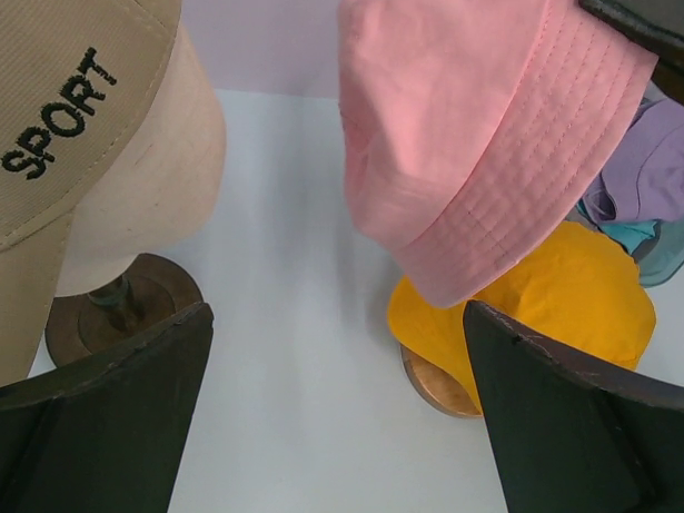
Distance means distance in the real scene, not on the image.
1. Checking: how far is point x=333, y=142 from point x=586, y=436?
602 mm
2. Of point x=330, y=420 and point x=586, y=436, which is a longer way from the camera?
point x=330, y=420
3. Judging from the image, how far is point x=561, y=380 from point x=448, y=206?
155 mm
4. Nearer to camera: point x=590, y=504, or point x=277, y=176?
point x=590, y=504
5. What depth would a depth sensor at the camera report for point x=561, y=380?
84 mm
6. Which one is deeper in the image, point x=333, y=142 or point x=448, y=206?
point x=333, y=142
